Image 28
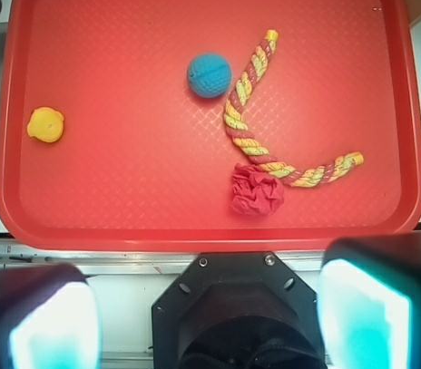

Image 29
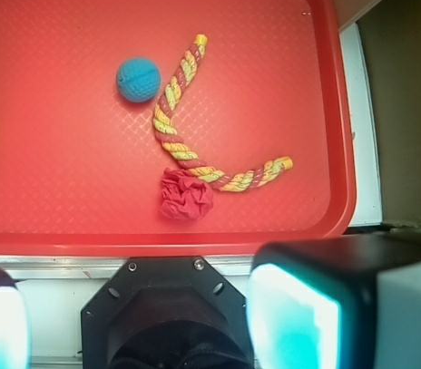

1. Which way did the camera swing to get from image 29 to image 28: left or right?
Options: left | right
left
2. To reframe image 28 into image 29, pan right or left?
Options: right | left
right
